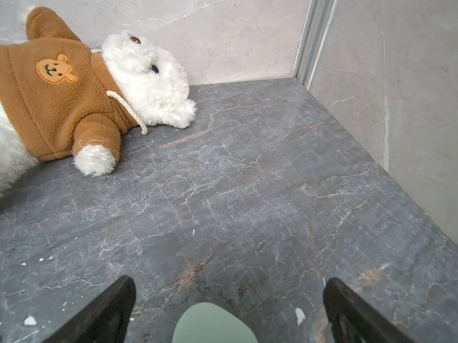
**Question:** Across and up/down, how far is the teddy bear at [53, 90] from where the TCP is pointing? In cm, please. Leave out the unit. Positive means left and up.
**Answer:** 18.6, 6.9

**Question:** Relative to the gripper's current aim, how far over and up or down is the pale mint rounded pod at [214, 327]? In cm, please. Leave out the unit. Positive means left and up.
**Answer:** 1.0, -5.7

**Question:** Distance the end effector must still advance to come level with the pale mint rounded pod at [214, 327]? In cm, please. Leave out the unit.
**Answer:** 1.2

**Question:** Tell me whether the jaws would still fall short of the teddy bear at [53, 90] once pushed 10 centimeters along their axis. Reply YES or NO.
**Answer:** YES.

